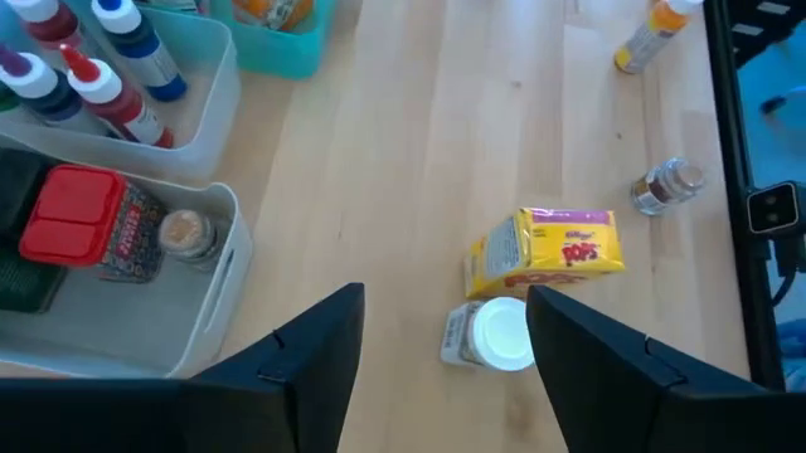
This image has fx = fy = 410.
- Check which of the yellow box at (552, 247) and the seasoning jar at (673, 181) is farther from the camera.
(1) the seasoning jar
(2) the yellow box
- 1
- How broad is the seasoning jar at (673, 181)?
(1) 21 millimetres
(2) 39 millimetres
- 2
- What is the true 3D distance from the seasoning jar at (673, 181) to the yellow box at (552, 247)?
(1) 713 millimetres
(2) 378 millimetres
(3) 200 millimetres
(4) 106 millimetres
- 3
